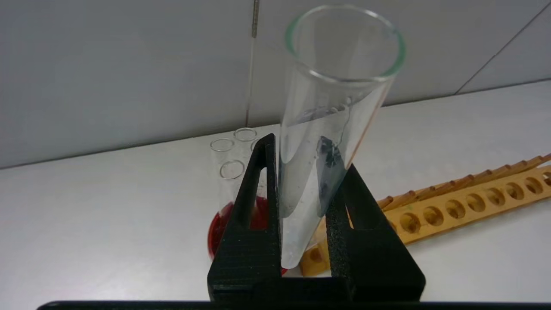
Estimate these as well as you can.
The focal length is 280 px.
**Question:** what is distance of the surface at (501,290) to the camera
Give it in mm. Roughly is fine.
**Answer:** 347 mm

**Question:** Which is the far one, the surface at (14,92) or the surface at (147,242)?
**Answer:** the surface at (147,242)

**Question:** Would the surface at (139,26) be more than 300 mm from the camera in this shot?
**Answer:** no

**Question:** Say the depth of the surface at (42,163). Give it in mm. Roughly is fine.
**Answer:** 357 mm

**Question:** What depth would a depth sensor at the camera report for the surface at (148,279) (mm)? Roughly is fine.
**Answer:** 305 mm

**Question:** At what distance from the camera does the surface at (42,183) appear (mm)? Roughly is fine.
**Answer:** 344 mm

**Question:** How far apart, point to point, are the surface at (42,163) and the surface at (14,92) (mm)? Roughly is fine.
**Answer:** 126 mm

